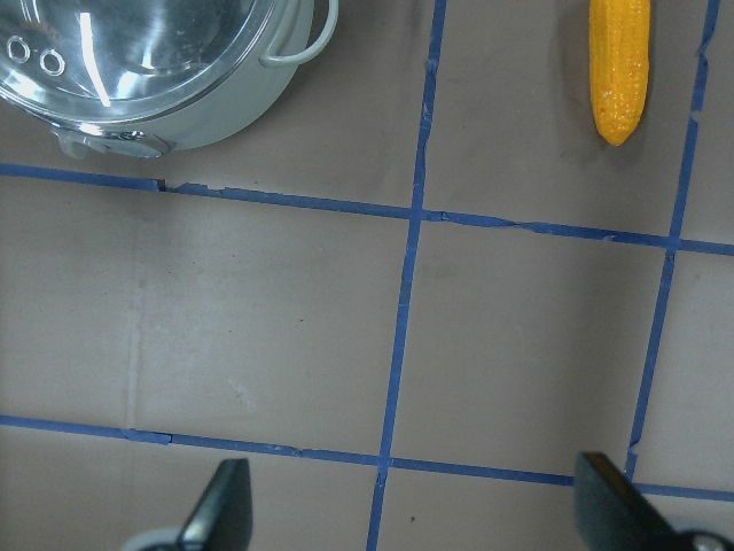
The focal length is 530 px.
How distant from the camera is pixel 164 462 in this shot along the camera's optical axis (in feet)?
1.68

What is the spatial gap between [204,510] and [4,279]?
48.4 centimetres

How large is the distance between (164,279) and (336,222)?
0.17 m

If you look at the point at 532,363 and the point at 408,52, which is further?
the point at 532,363

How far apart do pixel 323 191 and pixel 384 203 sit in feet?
0.18

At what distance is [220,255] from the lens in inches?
19.13

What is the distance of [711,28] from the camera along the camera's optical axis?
0.46 m

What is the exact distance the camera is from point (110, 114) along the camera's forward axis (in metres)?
0.35

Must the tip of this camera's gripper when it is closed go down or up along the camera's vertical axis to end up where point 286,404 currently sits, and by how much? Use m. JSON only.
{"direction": "down", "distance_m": 0.066}

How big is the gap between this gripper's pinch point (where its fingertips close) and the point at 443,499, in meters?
0.40

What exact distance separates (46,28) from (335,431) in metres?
0.40

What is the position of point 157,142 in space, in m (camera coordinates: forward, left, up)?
(0.391, 0.160, 0.095)

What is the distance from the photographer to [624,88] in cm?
43.3

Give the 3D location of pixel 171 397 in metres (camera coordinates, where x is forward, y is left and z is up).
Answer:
(0.503, 0.192, -0.120)

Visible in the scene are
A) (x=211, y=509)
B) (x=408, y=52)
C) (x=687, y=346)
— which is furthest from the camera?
(x=687, y=346)

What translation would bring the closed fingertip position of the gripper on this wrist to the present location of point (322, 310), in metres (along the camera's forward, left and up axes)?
(0.333, 0.058, 0.024)

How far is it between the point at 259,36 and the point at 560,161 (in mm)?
280

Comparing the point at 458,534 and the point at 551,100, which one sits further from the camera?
the point at 458,534

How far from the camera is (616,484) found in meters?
0.12

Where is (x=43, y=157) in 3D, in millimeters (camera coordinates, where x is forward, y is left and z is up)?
(475, 298, 103)

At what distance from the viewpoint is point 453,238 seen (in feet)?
1.59

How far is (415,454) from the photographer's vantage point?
1.672 ft

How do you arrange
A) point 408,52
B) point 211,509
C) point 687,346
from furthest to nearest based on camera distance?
point 687,346 > point 408,52 > point 211,509

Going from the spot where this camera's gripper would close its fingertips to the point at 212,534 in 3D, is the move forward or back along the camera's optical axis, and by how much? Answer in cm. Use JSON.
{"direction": "back", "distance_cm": 4.8}

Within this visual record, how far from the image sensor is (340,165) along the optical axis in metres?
0.47

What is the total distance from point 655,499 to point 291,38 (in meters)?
0.53

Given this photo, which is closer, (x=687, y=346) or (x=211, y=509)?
(x=211, y=509)
